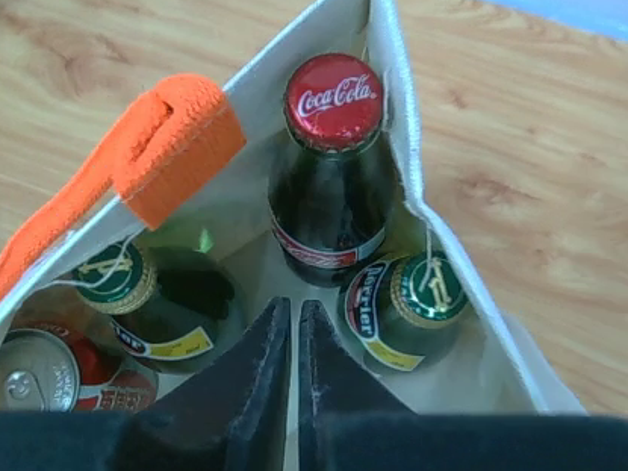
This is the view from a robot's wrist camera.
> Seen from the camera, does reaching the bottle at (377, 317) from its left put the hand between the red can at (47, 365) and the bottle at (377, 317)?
Yes.
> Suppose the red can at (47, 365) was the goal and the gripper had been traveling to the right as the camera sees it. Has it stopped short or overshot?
Overshot.
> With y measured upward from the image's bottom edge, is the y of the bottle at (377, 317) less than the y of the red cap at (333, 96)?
Yes.
